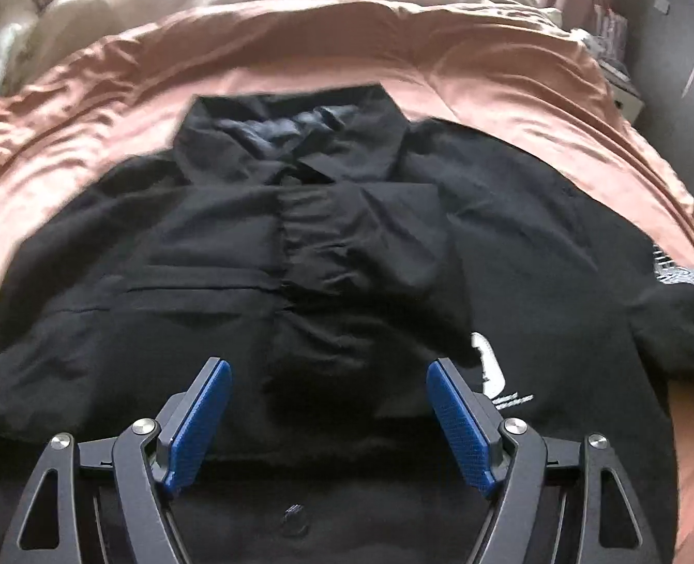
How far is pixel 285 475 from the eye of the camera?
172mm

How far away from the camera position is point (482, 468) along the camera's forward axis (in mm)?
66

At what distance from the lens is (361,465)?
0.577ft

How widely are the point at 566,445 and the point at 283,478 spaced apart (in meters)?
0.164

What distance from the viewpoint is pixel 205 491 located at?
0.162 m

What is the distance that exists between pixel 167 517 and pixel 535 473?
0.081 m

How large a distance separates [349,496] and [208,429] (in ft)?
0.416

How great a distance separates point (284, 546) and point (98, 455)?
14.7cm

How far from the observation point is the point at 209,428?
0.087 meters

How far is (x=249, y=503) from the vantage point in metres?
0.161

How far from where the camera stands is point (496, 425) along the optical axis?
76mm

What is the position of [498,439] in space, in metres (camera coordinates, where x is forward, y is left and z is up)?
(0.070, -0.039, -0.040)

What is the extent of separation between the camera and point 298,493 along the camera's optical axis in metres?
0.167

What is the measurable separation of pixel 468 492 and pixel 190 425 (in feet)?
0.586

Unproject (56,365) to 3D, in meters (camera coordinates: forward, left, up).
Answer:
(0.155, 0.206, -0.062)

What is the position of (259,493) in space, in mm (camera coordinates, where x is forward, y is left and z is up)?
(166, 52, -133)

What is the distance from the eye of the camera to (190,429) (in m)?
0.074
